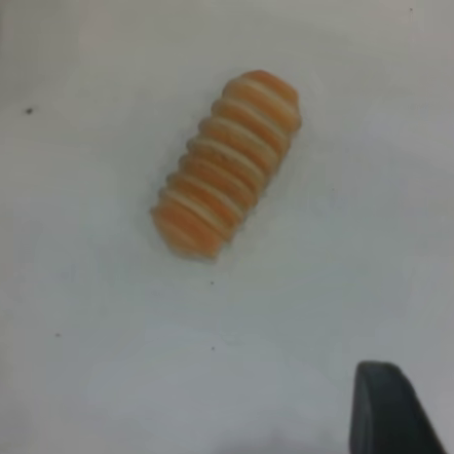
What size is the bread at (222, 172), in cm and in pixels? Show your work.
True span ≈ 14.4 cm
Endpoints: (174, 249), (281, 79)
Apparent span = sqrt((281 - 174)^2 + (249 - 79)^2) = 201 px
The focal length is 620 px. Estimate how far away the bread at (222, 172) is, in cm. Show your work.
Depth = focal length * true span / apparent span = 620 * 14.4 / 201 = 44.4 cm
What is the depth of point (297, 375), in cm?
42.1
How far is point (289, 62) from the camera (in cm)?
48.9
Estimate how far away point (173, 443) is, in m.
0.41
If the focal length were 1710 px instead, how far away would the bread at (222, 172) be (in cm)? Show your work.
Depth = focal length * true span / apparent span = 1710 * 14.4 / 201 = 122.5 cm
